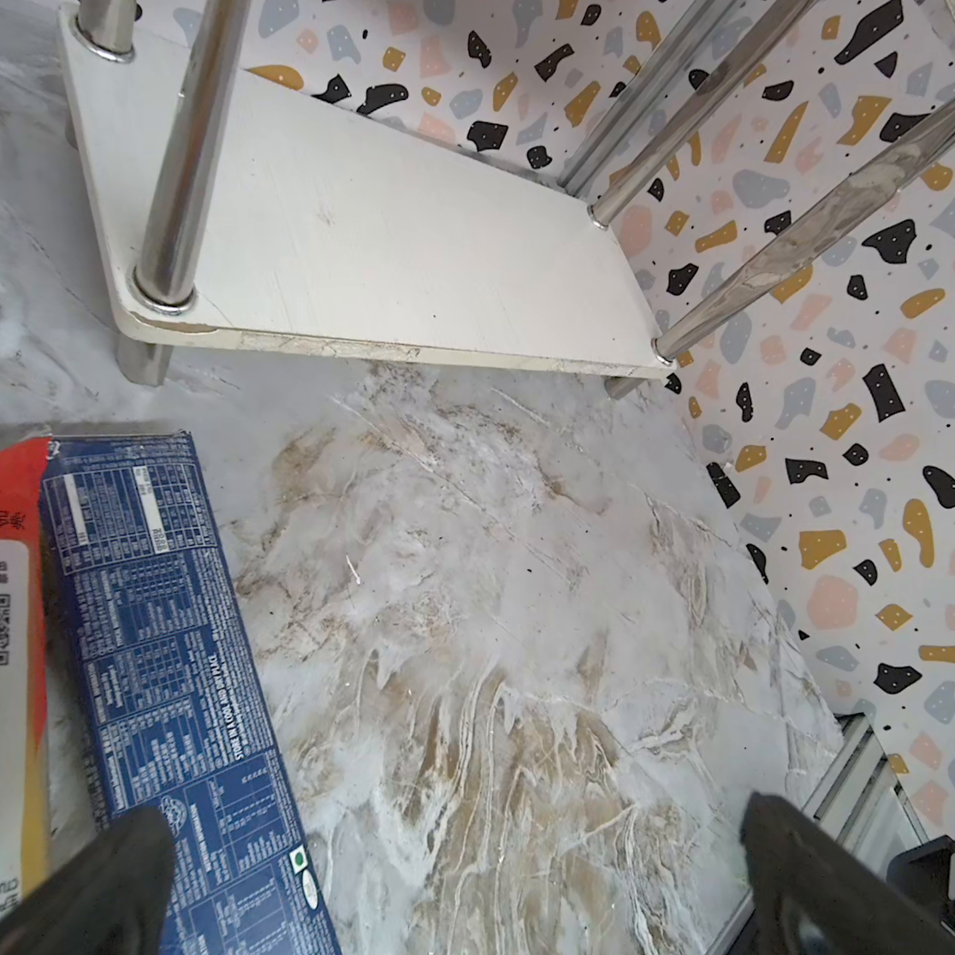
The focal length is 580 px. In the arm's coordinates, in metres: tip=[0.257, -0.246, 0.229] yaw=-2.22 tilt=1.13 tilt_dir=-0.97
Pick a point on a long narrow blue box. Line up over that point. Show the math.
Long narrow blue box: pixel (183, 738)
Going straight down, the gripper lands at: (168, 882)
Offset right in the image ≈ -0.013 m, ignoring height (the point only appears right of the landing spot because of the viewpoint)
Offset up in the image ≈ 0.047 m
Image right, in the arm's axes = (cos(yaw), sin(yaw)) = (cos(-2.22), sin(-2.22)) = (-0.605, -0.797)
Image up, in the arm's axes = (-sin(yaw), cos(yaw)) = (0.797, -0.605)
Move = offset right * image right + offset up * image up = -0.013 * (-0.605, -0.797) + 0.047 * (0.797, -0.605) = (0.045, -0.018) m
Target = tip + move = (0.257, -0.246) + (0.045, -0.018) = (0.302, -0.264) m
Length of the move = sqrt(0.045^2 + (-0.018)^2) = 0.048 m
Lined up before moving (within 0.02 m)? 0.048 >= 0.02, so no
